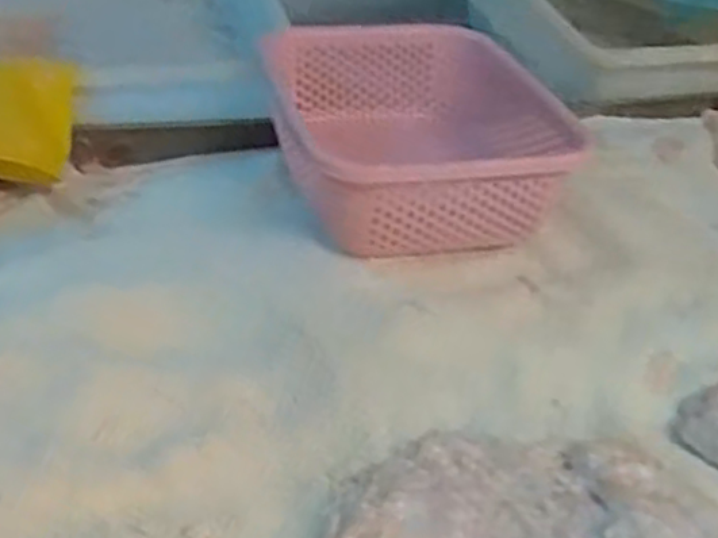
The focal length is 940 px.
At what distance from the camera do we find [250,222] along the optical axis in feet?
2.51

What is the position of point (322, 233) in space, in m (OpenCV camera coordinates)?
(-0.029, -0.029, 0.752)

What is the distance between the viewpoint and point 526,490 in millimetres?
575

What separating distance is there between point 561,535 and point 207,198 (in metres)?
0.41

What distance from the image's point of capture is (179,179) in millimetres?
806

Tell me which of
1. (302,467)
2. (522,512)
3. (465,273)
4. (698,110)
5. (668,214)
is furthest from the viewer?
(698,110)

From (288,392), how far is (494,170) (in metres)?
0.22

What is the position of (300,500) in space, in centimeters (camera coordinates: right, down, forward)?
(-3.7, 14.7, 60.1)

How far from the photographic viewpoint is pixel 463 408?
2.092 ft

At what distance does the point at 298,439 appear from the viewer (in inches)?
24.91

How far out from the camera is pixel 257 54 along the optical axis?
0.82 m

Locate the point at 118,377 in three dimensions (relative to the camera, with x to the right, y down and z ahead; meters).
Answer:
(-0.170, 0.077, 0.668)

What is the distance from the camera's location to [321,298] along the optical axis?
0.70 meters

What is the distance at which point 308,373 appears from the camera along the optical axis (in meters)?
0.66

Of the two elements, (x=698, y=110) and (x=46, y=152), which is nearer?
(x=46, y=152)

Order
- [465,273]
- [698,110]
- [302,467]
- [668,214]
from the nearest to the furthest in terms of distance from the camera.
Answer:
[302,467] → [465,273] → [668,214] → [698,110]

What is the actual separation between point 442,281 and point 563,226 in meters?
0.12

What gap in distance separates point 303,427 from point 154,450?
0.10 meters

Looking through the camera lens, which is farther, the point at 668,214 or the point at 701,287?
the point at 668,214

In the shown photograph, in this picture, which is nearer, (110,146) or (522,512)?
(522,512)

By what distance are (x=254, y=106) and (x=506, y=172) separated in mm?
269

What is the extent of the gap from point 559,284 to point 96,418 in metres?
0.36

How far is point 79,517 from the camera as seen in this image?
0.58 m
